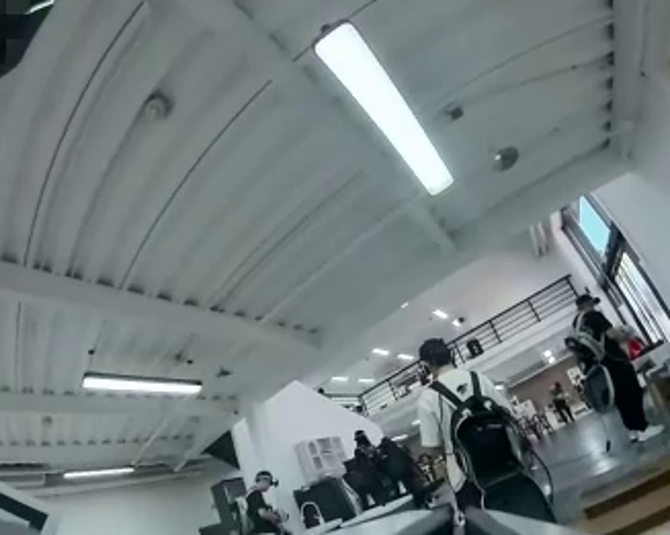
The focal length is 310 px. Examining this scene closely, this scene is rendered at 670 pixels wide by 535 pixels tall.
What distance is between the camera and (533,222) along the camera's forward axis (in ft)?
8.242

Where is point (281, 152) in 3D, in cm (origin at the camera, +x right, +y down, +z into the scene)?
(-32.9, -67.2, 196.4)

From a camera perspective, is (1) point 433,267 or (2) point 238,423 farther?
(2) point 238,423

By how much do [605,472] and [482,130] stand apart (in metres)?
2.888

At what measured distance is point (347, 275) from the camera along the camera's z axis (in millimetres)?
3043

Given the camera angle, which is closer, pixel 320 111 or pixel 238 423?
pixel 320 111

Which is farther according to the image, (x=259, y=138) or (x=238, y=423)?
(x=238, y=423)

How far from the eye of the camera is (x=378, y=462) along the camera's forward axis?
10.692 ft

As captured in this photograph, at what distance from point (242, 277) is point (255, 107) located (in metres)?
1.356

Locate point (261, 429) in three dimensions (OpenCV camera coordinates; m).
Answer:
(-1.127, 2.102, 4.038)

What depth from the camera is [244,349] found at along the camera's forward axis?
3.512 meters

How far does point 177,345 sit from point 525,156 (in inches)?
141.53

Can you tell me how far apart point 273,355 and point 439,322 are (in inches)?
106.16

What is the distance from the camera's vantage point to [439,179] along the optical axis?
191.8 cm

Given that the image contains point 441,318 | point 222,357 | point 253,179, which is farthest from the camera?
point 441,318

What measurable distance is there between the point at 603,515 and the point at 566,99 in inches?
121.65

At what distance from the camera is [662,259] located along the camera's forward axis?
208.7cm

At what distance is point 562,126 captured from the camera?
2.052 m

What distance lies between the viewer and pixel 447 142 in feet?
6.929

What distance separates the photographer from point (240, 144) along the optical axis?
1.859 metres

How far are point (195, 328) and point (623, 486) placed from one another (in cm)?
360.0

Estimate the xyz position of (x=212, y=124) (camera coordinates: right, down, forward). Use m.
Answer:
(-0.668, -0.756, 1.729)

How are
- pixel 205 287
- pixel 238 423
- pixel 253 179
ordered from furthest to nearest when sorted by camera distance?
1. pixel 238 423
2. pixel 205 287
3. pixel 253 179
